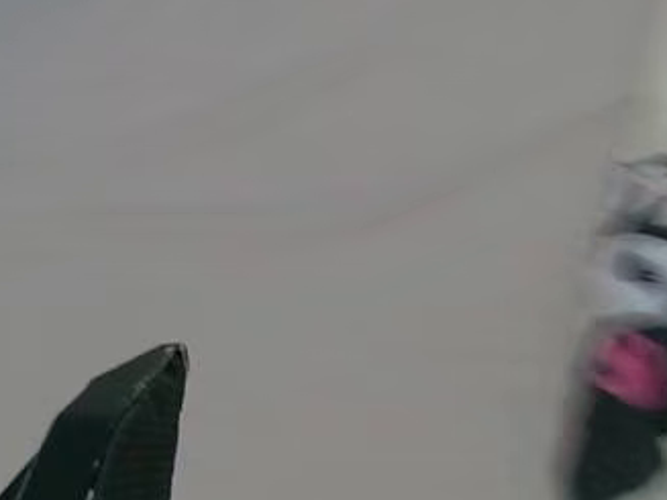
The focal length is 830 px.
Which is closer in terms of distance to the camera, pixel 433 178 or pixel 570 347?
pixel 570 347

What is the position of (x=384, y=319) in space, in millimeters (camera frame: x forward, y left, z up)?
(487, -30, -41)

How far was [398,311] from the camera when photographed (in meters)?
0.490

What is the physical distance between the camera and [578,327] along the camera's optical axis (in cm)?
46.3

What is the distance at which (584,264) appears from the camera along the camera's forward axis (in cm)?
49.1

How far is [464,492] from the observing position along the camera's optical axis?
41.2cm

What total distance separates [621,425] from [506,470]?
6.6cm

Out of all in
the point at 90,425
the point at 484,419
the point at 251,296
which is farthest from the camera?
the point at 251,296

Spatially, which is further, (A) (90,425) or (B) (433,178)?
(B) (433,178)

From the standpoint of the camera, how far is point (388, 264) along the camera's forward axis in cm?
51.4

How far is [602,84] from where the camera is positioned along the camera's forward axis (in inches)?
23.17

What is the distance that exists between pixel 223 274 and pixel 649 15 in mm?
385

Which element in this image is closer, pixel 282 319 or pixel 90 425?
pixel 90 425

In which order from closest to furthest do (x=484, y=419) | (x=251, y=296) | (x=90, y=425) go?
(x=90, y=425)
(x=484, y=419)
(x=251, y=296)

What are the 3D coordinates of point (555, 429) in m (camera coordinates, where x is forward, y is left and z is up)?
(0.426, -0.116, -0.094)

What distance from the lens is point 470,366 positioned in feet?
1.501

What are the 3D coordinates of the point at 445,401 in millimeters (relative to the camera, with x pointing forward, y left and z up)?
(446, -61, -82)

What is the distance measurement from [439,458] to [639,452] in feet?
0.338

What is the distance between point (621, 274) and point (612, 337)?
4.0cm

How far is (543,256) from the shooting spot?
49.9 cm

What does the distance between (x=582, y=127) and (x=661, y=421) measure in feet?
0.831

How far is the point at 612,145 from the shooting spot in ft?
1.803

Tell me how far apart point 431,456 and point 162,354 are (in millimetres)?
340
